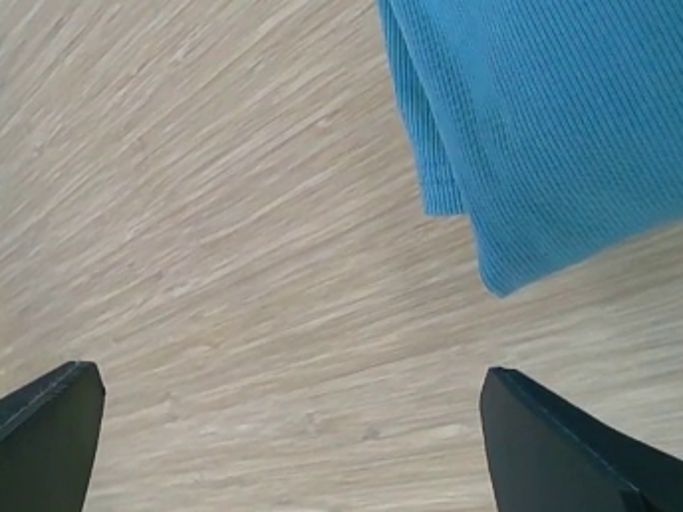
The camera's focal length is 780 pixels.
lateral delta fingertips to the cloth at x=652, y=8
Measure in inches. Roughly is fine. Right: 3 inches.
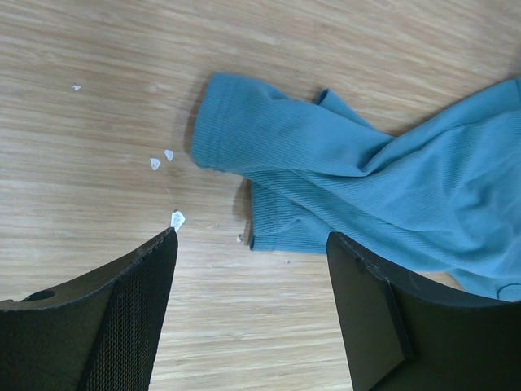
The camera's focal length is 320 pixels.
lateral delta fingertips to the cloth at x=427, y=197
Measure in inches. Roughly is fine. Right: 5 inches.
